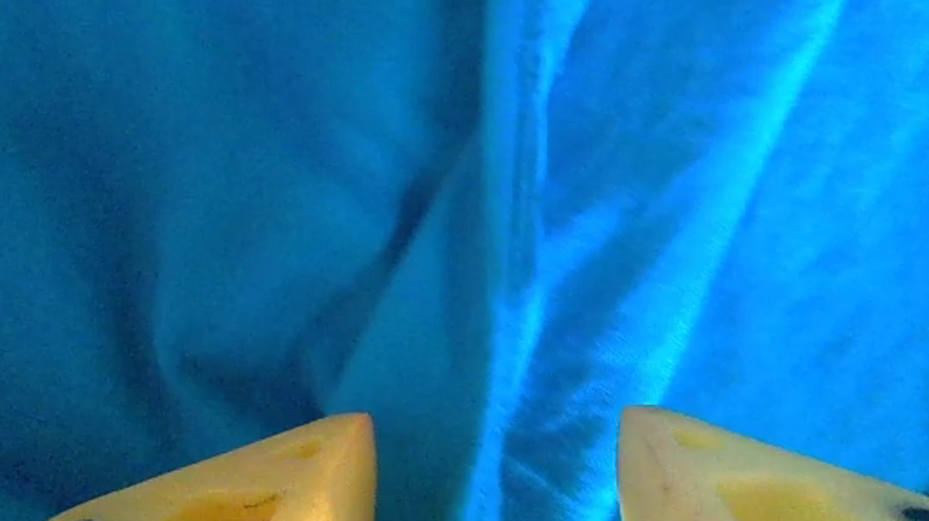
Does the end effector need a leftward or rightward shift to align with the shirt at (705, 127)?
That's right.
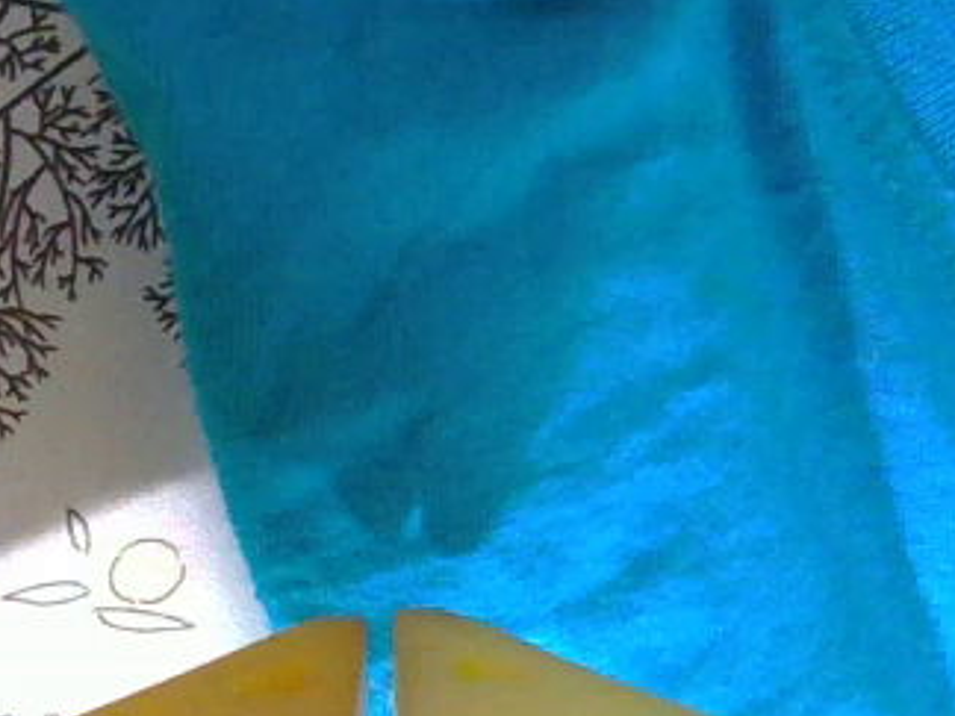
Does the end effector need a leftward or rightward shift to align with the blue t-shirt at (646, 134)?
That's right.
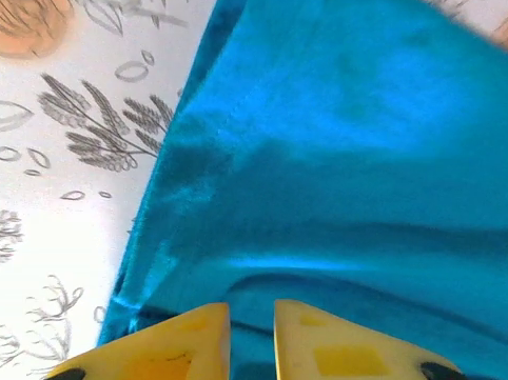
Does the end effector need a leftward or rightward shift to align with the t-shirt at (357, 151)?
That's right.
